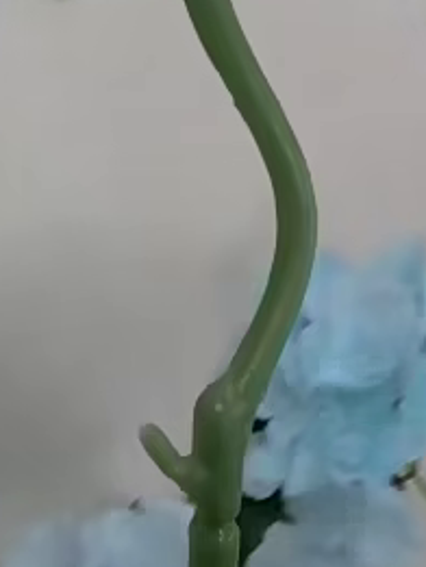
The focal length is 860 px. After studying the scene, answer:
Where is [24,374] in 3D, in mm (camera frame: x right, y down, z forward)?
(-71, 34, 324)

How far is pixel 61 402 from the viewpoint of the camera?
0.331 m

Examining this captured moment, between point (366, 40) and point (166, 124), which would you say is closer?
point (166, 124)

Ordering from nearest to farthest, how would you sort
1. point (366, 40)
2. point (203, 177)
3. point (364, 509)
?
point (364, 509) < point (203, 177) < point (366, 40)

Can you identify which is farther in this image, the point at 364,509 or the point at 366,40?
the point at 366,40

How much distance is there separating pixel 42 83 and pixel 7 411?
144mm

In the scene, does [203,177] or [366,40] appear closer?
[203,177]

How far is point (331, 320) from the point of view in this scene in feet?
1.215

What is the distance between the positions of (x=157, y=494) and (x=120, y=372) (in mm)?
50

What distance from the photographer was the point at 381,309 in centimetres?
36.7

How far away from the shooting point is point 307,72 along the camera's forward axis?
496 mm

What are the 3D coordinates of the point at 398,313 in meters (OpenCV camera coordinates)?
(0.079, 0.012, 0.364)

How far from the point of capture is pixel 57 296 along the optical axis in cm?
34.3

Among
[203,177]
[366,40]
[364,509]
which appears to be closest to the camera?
[364,509]

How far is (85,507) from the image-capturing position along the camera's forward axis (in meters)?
0.326

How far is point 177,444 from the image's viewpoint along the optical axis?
1.184 ft

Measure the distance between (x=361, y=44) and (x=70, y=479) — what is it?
351 mm

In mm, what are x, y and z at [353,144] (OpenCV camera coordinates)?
(83, -84, 504)

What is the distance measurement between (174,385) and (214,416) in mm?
267

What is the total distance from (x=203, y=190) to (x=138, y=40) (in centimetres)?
8.1

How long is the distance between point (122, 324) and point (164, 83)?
130mm

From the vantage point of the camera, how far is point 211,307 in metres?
0.394

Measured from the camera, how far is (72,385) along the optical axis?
13.24 inches
